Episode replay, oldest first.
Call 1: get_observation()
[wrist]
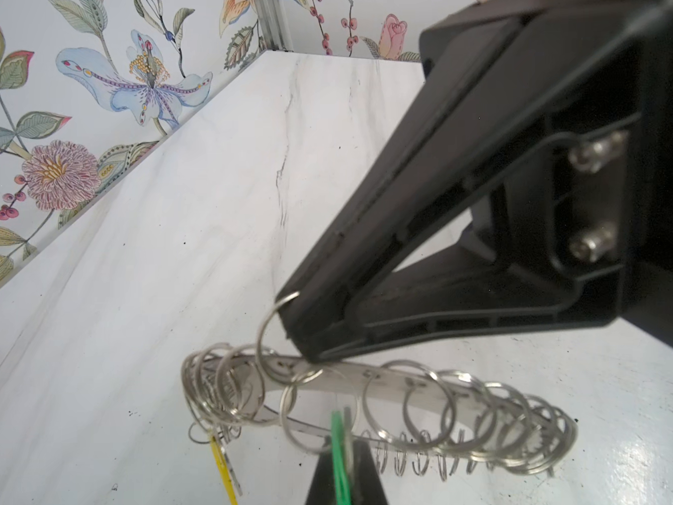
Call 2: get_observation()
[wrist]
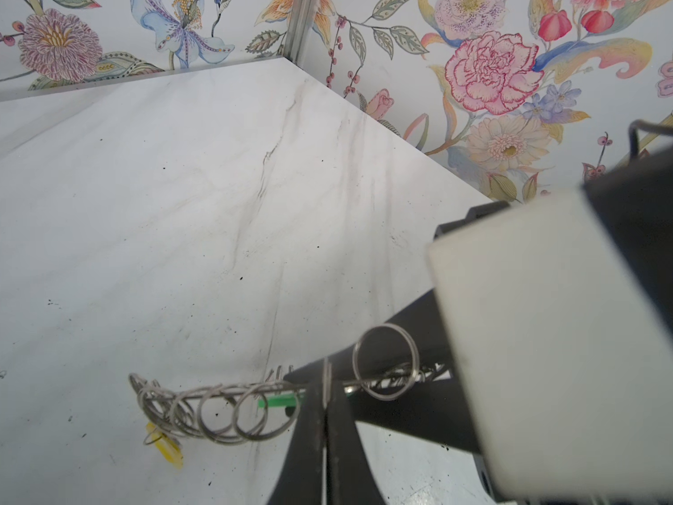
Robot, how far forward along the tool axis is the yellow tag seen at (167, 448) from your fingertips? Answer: ~0.056m
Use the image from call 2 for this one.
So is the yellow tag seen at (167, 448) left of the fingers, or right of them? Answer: Left
